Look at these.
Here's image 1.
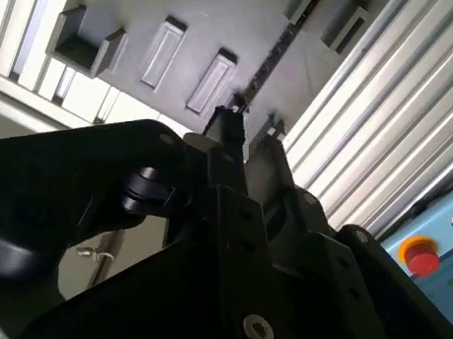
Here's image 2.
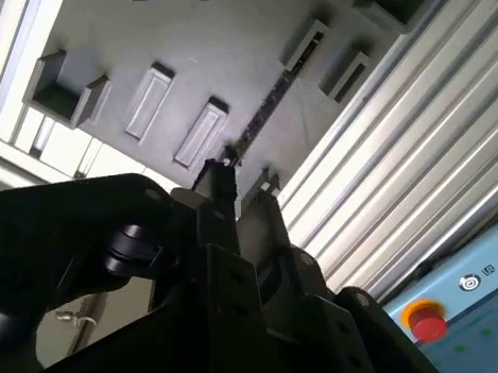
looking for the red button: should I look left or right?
right
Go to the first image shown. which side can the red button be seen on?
right
